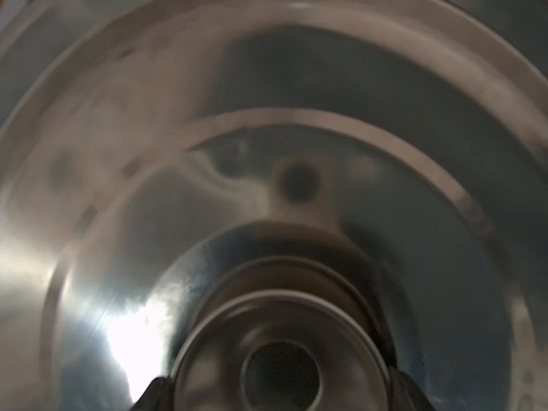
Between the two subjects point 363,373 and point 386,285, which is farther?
point 386,285

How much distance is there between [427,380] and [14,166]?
0.512ft

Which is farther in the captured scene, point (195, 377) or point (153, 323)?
point (153, 323)

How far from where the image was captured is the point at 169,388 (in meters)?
0.089

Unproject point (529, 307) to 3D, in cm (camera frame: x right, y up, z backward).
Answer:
(8.3, -3.1, -11.1)

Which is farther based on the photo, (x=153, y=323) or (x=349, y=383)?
(x=153, y=323)

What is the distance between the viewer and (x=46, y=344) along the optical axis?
0.407ft

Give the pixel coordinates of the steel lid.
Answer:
(329, 34)

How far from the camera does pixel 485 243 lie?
11.1 centimetres

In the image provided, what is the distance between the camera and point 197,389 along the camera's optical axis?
90 mm

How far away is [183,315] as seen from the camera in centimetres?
11.4

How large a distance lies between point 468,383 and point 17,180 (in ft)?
0.545

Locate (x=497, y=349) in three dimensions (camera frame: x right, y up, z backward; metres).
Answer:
(0.072, -0.043, -0.111)

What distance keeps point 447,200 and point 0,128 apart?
15.3 cm

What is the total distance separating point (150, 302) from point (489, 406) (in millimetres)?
114

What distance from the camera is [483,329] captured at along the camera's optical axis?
11.1 cm

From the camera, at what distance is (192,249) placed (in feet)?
0.379

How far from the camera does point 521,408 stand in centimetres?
11.2
